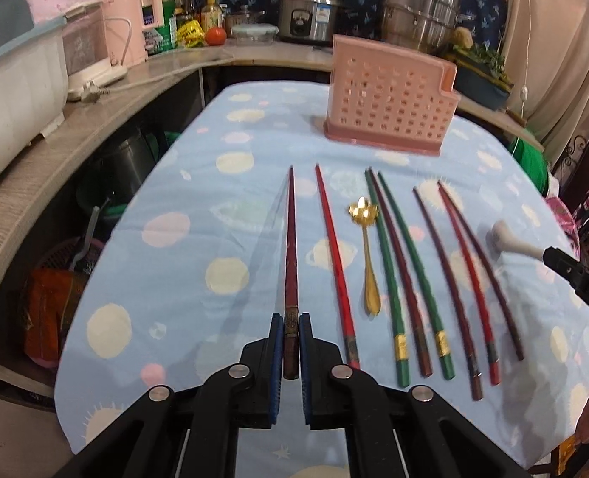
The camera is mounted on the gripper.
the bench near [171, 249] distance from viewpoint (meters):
0.213
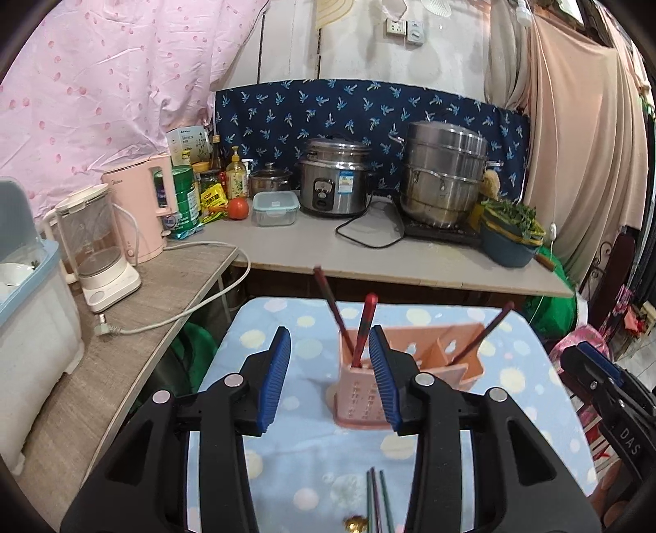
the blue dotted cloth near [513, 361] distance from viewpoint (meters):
0.378
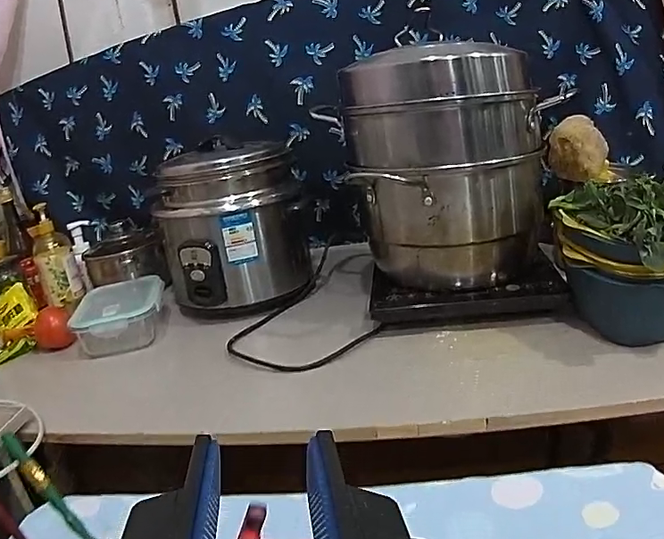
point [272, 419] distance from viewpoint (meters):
0.588
